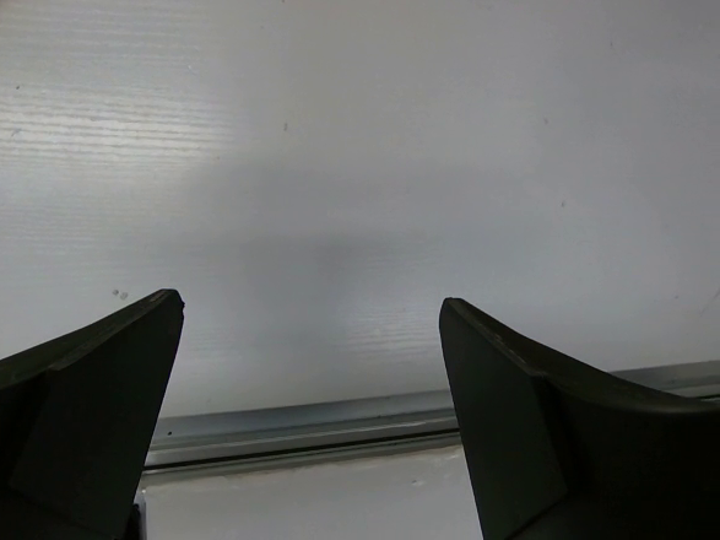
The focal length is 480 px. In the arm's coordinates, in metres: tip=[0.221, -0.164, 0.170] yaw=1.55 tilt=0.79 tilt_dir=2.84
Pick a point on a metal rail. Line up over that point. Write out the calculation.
Metal rail: at (304, 431)
Going straight down, the gripper lands at: (251, 243)
Offset right in the picture: about 0.035 m
Offset up in the picture: about -0.133 m
Picture right, in the arm's axes = (cos(yaw), sin(yaw)) = (cos(1.55), sin(1.55)) = (0.021, 1.000)
Picture up, in the arm's axes = (-sin(yaw), cos(yaw)) = (-1.000, 0.021)
Move = offset right * picture right + offset up * picture up = 0.035 * (0.021, 1.000) + (-0.133) * (-1.000, 0.021) = (0.134, 0.032) m
New position = tip + move = (0.221, -0.164) + (0.134, 0.032) = (0.355, -0.132) m
Distance to move = sqrt(0.134^2 + 0.032^2) = 0.138 m
Lined up before moving (within 0.02 m)? 0.138 >= 0.02, so no
